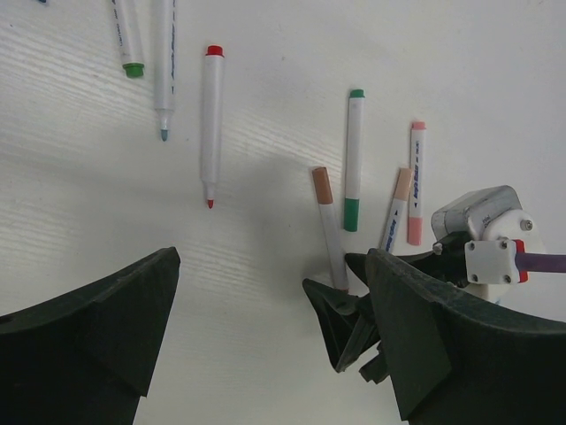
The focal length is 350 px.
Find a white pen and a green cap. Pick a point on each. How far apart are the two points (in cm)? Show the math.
White pen: at (213, 79), depth ≈ 23.6 cm
Green cap: at (352, 204), depth ≈ 30.8 cm
Gap across the image ≈ 13.6 cm
Depth gap = 30.8 - 23.6 = 7.2 cm
Distance = sqrt(gap across the image^2 + depth gap^2) = sqrt(13.6^2 + 7.2^2) = 15.4 cm
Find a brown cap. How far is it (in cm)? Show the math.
Pixel: (323, 189)
Opposite edges: (318, 167), (326, 204)
Span in the image = sqrt((326 - 318)^2 + (204 - 167)^2) = 38 px
Physical span ≈ 3.2 cm
Depth = focal length * physical span / span in the image = 350 * 3.2 / 38 = 29.5 cm
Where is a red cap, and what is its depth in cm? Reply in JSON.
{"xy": [215, 50], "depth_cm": 23.2}
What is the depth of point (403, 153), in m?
0.33
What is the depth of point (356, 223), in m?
0.32
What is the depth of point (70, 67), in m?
0.21
